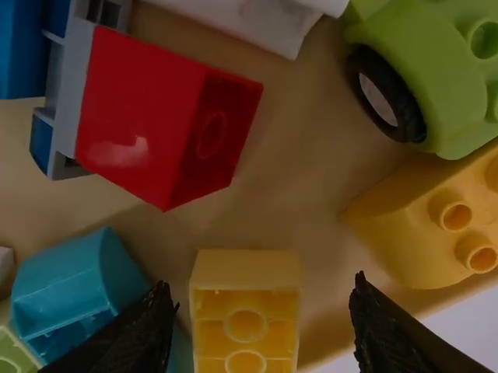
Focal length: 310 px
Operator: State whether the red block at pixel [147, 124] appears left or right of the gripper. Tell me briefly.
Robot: The red block at pixel [147, 124]? left.
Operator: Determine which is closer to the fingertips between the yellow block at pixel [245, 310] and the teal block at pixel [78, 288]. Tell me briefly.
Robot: The yellow block is nearest.
